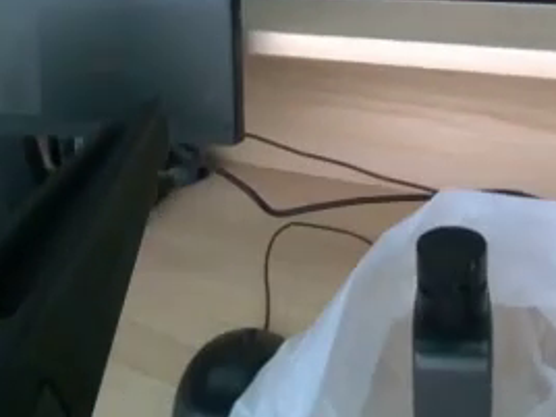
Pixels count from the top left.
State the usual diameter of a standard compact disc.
A standard compact disc is 12 centimetres across.

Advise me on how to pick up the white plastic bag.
Pinch a gathered fold of the bag and lift it slowly so that the thin plastic doesn't tear or snag.

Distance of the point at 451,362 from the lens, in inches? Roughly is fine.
11 inches

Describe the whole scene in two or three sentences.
A light wood-grain desk holds a black computer mouse, several dark cables and a thin white plastic bag. A large dark panel stands at the upper left, with another long dark object in front of it. A black, round-topped part sticks up in front of the bag at the lower right.

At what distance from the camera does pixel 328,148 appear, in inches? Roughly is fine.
26 inches

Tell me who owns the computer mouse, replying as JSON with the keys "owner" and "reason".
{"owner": null, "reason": "The photo doesn't show who owns the mouse, so I can't tell."}

